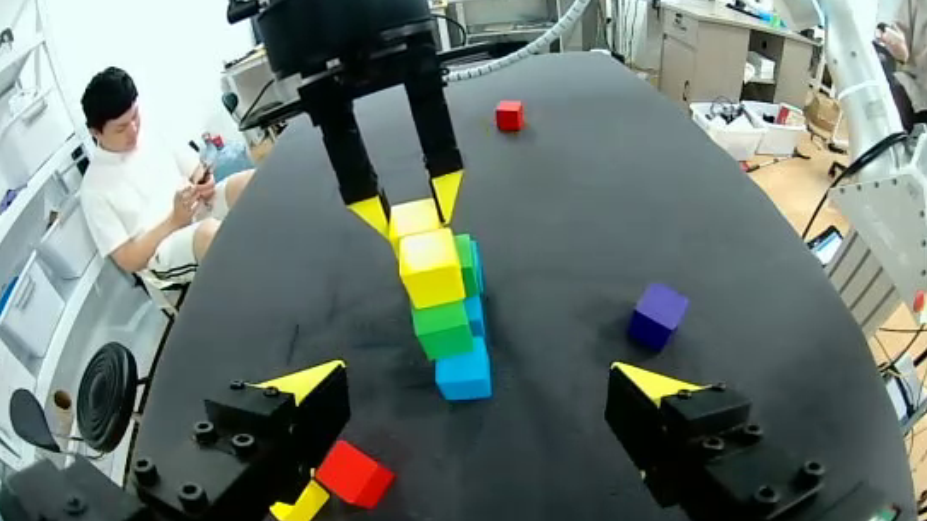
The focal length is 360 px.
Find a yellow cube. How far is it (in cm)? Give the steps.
Pixel: (431, 272)
Edges: (422, 234), (437, 304)
Apparent size = √((437 - 422)² + (304 - 234)²) = 72 px
Physical size ≈ 4.0 cm
Distance from the camera = focal length · physical size / apparent size = 360 · 4.0 / 72 = 20.0 cm
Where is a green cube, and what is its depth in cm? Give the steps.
Pixel: (443, 327)
Edges: (417, 336), (468, 326)
Apparent size = √((468 - 417)² + (336 - 326)²) = 52 px
Physical size ≈ 2.9 cm
Distance from the camera = focal length · physical size / apparent size = 360 · 2.9 / 52 = 20.1 cm
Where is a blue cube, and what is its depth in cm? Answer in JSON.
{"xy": [465, 373], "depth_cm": 20.2}
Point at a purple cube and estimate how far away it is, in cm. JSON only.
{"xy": [661, 306], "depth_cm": 21.5}
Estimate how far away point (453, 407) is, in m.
0.217
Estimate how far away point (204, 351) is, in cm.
26.3
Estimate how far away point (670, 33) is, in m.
1.621
